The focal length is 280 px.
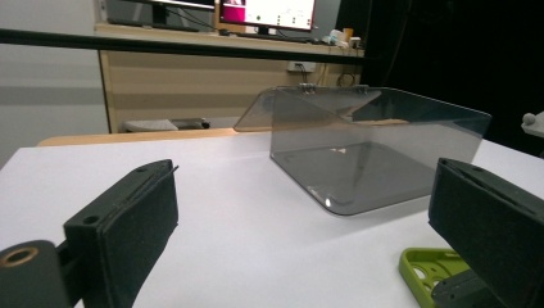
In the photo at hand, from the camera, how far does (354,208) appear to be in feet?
0.914

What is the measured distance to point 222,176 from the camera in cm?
33.2

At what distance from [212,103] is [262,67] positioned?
338 millimetres

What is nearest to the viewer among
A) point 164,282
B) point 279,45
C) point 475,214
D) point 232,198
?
point 475,214

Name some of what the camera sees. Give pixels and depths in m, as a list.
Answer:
- green case (426, 272): 0.213 m

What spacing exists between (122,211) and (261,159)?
326 millimetres

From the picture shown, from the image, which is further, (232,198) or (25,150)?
(25,150)

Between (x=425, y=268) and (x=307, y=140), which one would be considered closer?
(x=425, y=268)

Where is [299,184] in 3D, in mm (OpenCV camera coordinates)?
(33, 36, 327)

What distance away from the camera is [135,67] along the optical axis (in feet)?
4.170

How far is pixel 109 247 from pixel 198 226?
0.196 metres

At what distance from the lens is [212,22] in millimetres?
1790

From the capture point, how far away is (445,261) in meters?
0.223

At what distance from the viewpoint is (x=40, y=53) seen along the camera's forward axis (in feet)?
3.563

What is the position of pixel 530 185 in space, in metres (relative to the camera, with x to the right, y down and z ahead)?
(0.369, 0.046, 0.393)

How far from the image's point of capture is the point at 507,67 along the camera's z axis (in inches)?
45.65

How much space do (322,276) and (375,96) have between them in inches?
13.39

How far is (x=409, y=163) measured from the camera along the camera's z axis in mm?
289
